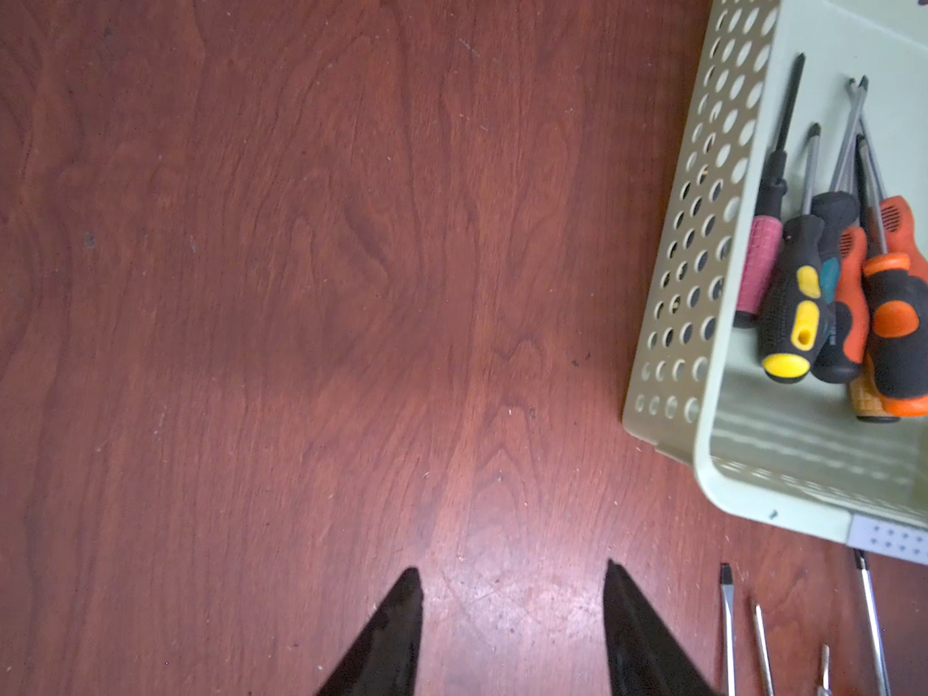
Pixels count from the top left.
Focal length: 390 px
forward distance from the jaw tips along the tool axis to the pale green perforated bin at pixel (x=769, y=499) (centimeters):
3.7
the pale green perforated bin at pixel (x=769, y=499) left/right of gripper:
right
